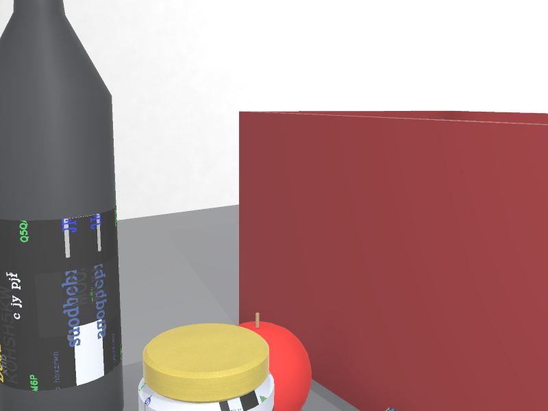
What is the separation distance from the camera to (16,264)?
0.37 m

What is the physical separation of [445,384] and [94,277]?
23.9 centimetres

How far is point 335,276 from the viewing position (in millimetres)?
451

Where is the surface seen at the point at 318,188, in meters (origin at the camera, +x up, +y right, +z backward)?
(0.013, 0.035, -0.459)

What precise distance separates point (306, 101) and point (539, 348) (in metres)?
2.70

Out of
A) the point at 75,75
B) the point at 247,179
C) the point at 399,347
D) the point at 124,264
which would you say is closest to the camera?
the point at 75,75

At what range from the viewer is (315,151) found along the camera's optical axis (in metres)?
0.46

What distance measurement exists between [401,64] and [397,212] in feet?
8.46

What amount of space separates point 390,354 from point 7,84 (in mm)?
306

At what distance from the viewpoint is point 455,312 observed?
1.165 ft

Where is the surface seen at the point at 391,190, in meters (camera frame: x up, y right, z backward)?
(0.010, 0.079, -0.392)

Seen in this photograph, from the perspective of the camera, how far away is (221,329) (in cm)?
30.8

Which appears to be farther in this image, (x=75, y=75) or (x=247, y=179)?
(x=247, y=179)

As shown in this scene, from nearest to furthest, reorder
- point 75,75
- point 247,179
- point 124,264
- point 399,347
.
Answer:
point 75,75 → point 399,347 → point 247,179 → point 124,264

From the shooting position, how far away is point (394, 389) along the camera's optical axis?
1.335 feet

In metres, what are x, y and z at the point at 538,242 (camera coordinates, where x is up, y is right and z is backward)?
(-0.020, 0.139, -0.305)

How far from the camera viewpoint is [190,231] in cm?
103.3

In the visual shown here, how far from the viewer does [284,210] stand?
502mm

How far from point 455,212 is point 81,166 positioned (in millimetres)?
235

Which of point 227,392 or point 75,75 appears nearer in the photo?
point 227,392

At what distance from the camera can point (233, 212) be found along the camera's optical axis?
121.2cm

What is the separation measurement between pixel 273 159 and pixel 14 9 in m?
0.23

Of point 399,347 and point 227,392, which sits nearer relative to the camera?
point 227,392
